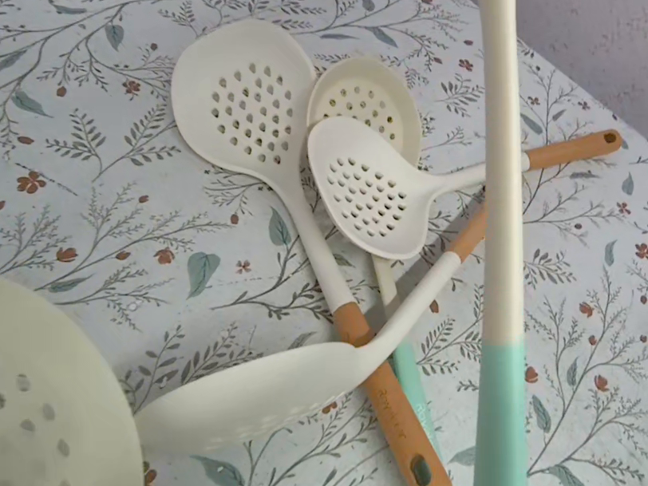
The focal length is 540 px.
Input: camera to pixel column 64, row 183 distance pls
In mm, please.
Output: Approximately 394 mm
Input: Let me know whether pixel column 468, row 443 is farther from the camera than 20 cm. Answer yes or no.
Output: Yes
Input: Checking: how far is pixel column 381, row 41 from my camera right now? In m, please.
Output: Approximately 0.537 m
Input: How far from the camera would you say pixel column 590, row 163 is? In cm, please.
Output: Approximately 49.3 cm
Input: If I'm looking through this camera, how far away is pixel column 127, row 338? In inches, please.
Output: Approximately 13.4 in
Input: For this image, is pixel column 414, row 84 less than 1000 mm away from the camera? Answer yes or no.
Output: Yes
